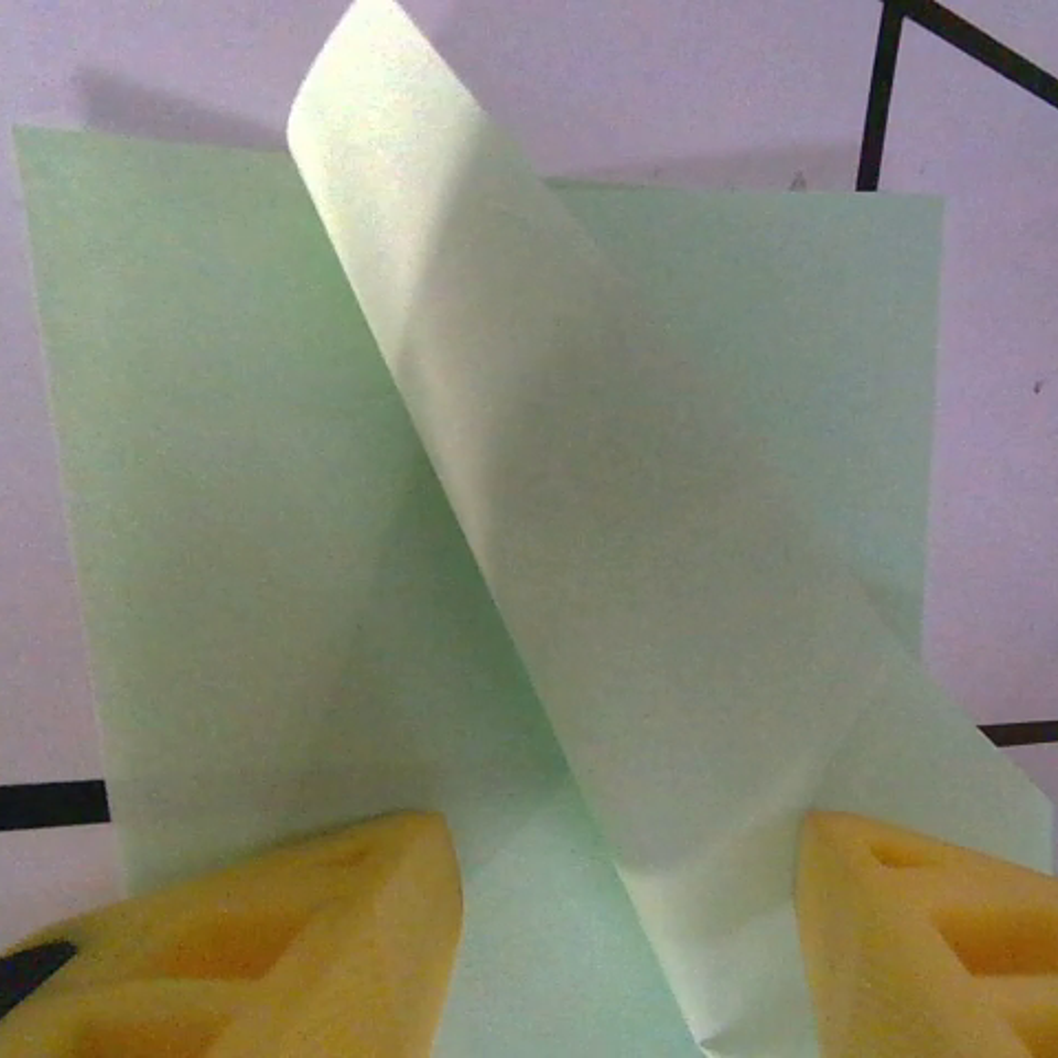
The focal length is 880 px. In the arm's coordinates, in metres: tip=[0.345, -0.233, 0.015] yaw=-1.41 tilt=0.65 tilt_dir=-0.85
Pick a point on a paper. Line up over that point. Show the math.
Paper: pixel (721, 677)
Where the gripper would land: (592, 834)
Gap right in the image ≈ 0.013 m
Gap up in the image ≈ 0.018 m
Image right, in the arm's axes = (cos(yaw), sin(yaw)) = (cos(-1.41), sin(-1.41)) = (0.160, -0.987)
Image up, in the arm's axes = (-sin(yaw), cos(yaw)) = (0.987, 0.160)
Move = gap right * image right + gap up * image up = 0.013 * (0.160, -0.987) + 0.018 * (0.987, 0.160) = (0.020, -0.010) m
Target = tip + move = (0.345, -0.233) + (0.020, -0.010) = (0.365, -0.243) m
Length of the move = sqrt(0.020^2 + (-0.010)^2) = 0.022 m
Already lined up (within 0.02 m)? 0.022 >= 0.02, so no
